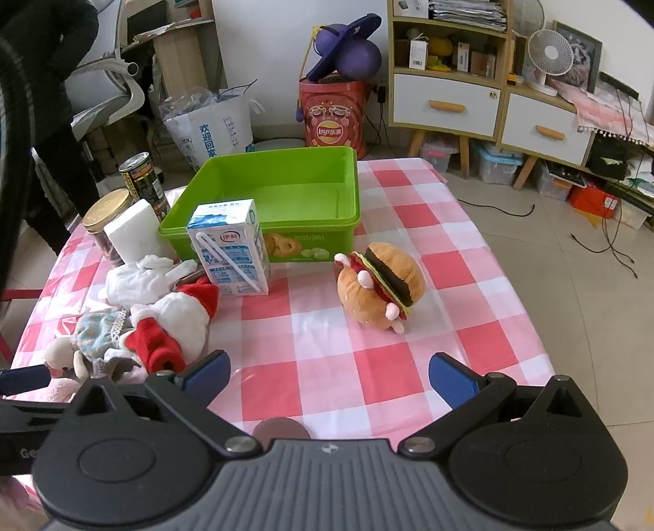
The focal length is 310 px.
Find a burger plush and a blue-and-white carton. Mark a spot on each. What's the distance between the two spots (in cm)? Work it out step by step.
Burger plush: pixel (380, 282), depth ≈ 25.0 cm
Blue-and-white carton: pixel (230, 224), depth ≈ 26.5 cm
Gap across the image ≈ 14.3 cm
Depth gap = 26.5 - 25.0 = 1.5 cm
Distance = √(gap across the image² + depth gap²) = √(14.3² + 1.5²) = 14.4 cm
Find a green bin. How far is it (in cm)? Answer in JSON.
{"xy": [303, 190], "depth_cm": 47.9}
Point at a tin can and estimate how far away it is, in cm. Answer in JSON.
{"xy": [137, 170], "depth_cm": 35.9}
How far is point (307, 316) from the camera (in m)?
0.32
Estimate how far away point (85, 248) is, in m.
0.45
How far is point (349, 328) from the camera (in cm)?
30.4
